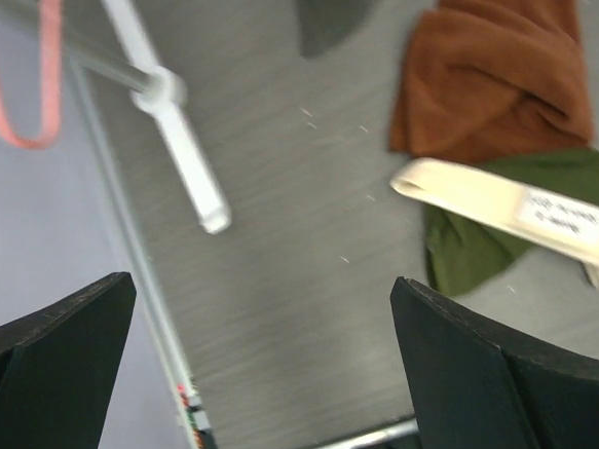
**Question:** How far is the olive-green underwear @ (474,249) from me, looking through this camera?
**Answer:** About 40.6 cm.

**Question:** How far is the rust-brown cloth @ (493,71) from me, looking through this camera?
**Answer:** About 39.1 cm.

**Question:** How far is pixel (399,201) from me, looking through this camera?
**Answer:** About 46.1 cm.

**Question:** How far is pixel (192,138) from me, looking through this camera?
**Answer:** About 51.3 cm.

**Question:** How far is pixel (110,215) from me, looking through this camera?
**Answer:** About 56.0 cm.

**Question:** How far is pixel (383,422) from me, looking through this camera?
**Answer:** About 45.4 cm.

